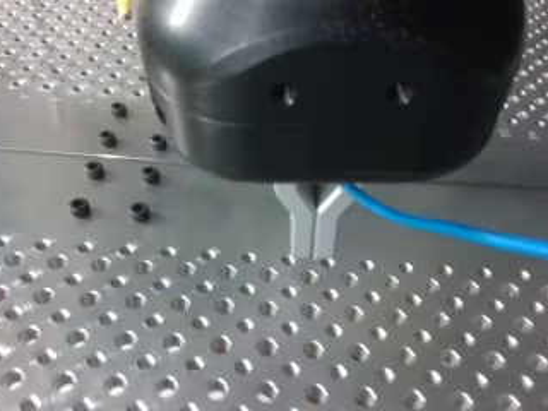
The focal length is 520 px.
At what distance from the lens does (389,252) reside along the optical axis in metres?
0.27

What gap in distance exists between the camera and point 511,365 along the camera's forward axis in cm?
22.6

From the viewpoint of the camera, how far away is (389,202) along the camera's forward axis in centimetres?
29.8

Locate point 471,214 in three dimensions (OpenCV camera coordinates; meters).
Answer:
(0.112, 0.005, 0.296)

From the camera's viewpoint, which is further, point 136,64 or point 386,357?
point 136,64

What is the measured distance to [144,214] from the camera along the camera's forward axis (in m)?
0.27

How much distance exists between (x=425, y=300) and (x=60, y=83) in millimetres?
275

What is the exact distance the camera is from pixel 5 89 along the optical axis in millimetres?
347

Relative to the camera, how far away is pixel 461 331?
0.24 metres

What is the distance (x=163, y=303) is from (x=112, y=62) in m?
0.22

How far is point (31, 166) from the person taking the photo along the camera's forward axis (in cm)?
29.4

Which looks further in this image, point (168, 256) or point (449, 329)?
point (168, 256)

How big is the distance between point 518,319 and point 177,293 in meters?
0.16

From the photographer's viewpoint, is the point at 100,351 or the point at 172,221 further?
the point at 172,221

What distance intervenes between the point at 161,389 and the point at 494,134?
0.898 ft

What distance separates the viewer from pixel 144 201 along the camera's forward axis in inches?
11.10

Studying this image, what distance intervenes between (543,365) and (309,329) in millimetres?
105

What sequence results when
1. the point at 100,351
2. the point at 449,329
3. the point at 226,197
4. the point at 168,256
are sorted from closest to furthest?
the point at 100,351 → the point at 449,329 → the point at 168,256 → the point at 226,197

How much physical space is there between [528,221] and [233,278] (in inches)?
6.77

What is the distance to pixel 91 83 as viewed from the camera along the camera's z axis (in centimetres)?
36.1

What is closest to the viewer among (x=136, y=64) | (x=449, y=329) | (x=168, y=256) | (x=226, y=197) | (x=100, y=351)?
(x=100, y=351)

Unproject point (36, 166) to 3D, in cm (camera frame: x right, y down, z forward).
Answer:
(-13.3, -2.2, 29.4)

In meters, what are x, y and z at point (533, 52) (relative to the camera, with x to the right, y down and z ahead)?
(0.222, -0.131, 0.450)
